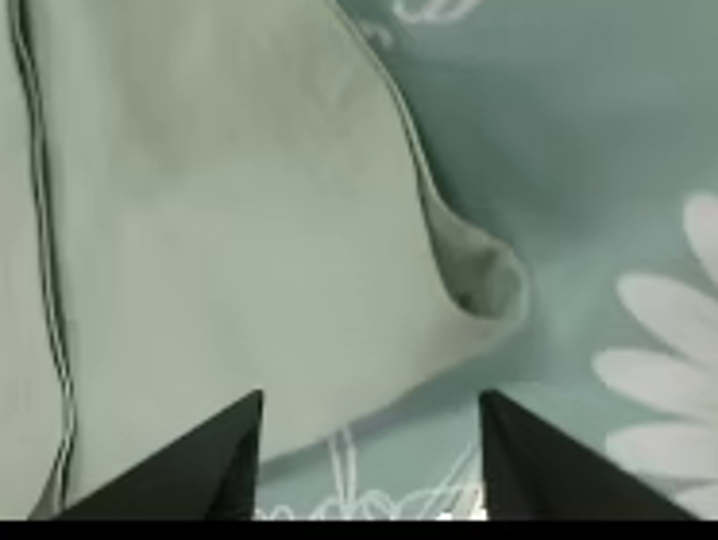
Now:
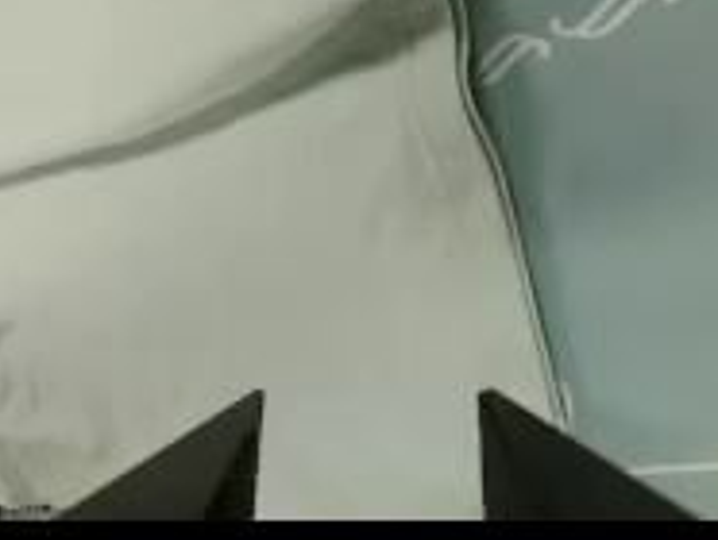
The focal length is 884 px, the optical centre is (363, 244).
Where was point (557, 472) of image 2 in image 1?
on the gripper
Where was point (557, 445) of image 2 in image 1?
on the gripper
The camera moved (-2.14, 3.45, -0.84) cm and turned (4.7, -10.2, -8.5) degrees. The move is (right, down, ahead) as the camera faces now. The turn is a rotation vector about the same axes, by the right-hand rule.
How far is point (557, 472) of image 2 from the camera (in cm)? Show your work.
Match in image 1: it moves with the camera, so can't triangulate
Depth ≈ 14.9 cm
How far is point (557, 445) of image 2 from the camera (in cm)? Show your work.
Match in image 1: it moves with the camera, so can't triangulate
Depth ≈ 16.1 cm
